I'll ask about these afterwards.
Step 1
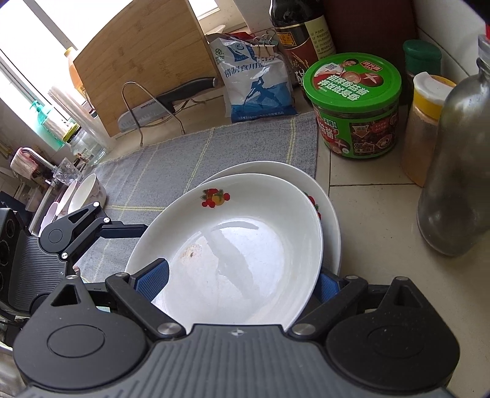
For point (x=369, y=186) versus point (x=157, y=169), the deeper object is point (x=157, y=169).
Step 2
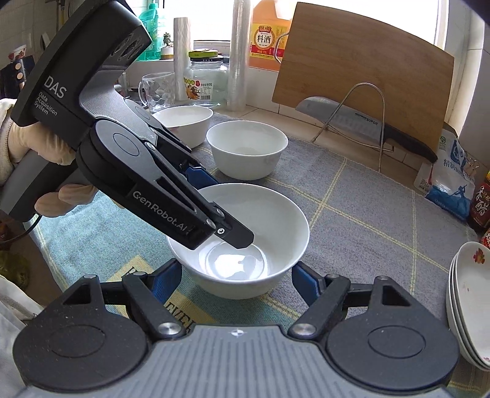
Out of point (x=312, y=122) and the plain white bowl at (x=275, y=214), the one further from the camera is point (x=312, y=122).
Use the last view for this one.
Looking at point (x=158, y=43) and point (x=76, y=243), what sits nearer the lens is point (x=76, y=243).
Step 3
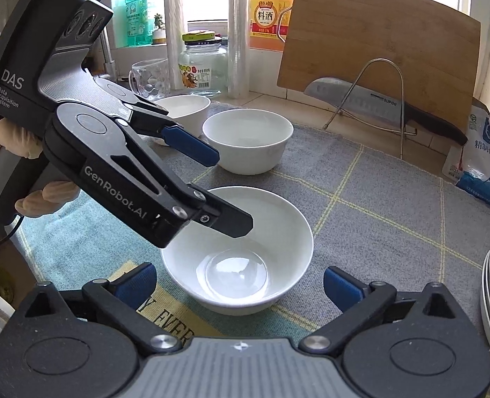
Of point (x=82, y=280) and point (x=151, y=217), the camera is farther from point (x=82, y=280).
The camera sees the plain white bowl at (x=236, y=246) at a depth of twenty-three centimetres.
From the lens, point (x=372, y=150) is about thirty-eight centimetres away.
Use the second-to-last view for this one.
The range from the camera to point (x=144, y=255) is twenty-two centimetres.
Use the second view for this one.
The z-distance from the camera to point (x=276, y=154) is twenty-seven centimetres.
